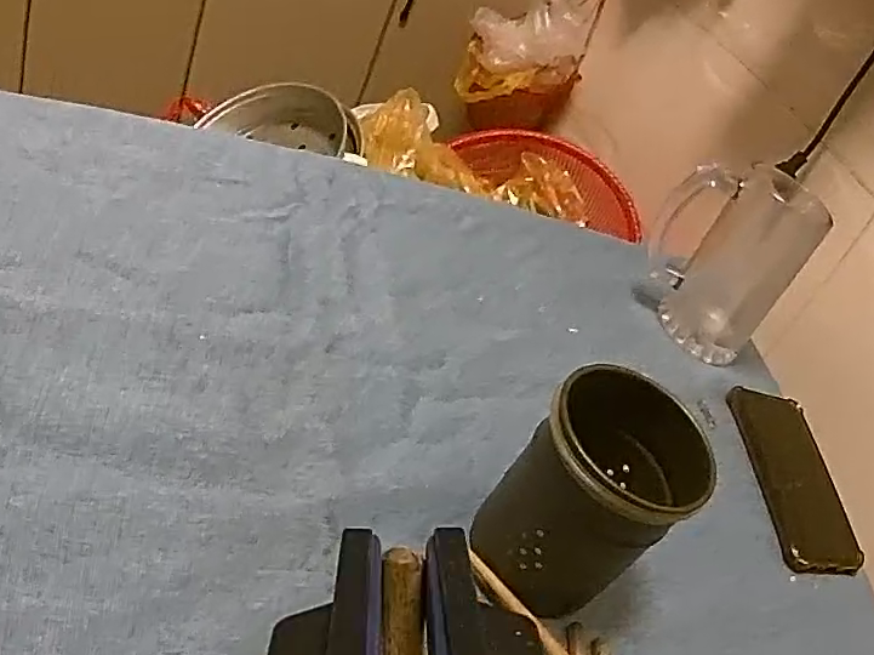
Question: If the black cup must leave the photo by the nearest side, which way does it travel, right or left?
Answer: Right.

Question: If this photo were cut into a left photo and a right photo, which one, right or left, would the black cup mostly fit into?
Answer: Right.

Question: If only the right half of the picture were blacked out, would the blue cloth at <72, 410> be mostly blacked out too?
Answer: No.

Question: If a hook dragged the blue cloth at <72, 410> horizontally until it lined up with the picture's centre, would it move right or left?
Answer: Right.

